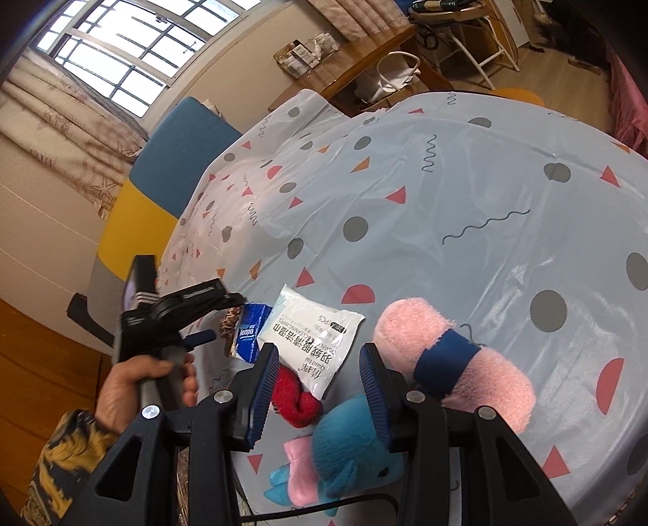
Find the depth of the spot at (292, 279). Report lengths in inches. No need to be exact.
~12 inches
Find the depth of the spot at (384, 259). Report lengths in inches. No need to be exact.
~9 inches
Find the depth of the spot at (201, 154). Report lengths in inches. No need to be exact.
~28 inches
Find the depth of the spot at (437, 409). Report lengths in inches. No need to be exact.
~3 inches
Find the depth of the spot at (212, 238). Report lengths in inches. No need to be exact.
~18 inches
